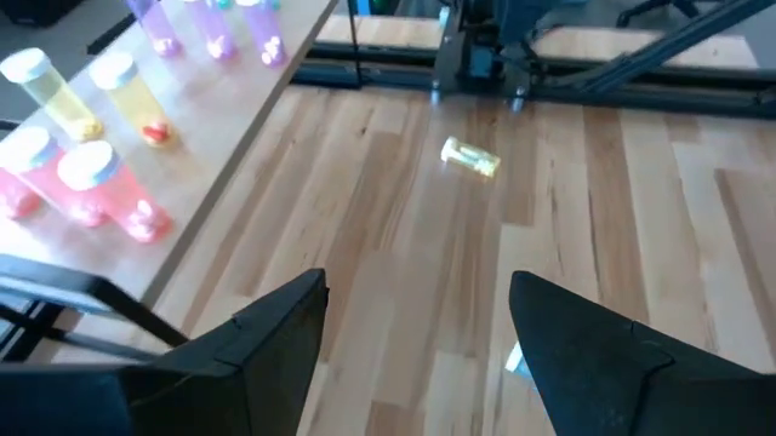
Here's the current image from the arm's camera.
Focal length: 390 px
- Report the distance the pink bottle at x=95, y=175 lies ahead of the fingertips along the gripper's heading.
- Around 9.7cm
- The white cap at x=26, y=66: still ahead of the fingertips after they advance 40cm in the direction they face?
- Nope
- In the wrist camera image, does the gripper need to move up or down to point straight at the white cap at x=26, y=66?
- Up
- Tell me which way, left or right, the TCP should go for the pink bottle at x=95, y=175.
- Left
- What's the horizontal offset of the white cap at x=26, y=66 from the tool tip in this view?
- 25.2cm left
